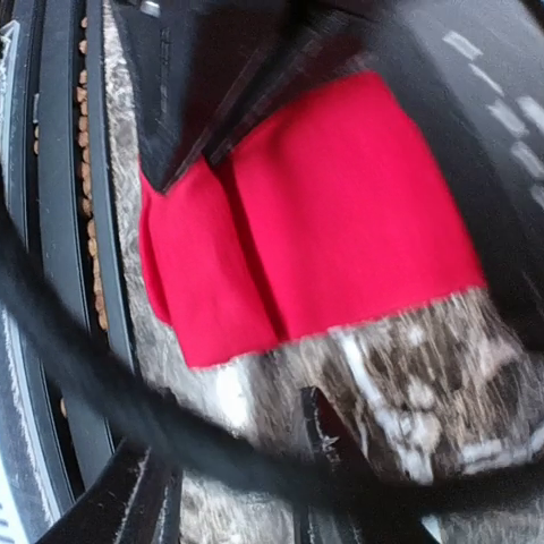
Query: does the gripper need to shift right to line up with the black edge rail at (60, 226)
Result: no
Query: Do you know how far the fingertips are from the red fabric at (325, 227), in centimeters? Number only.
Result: 6.7
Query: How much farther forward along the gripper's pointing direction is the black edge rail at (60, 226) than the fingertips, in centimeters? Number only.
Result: 8.8
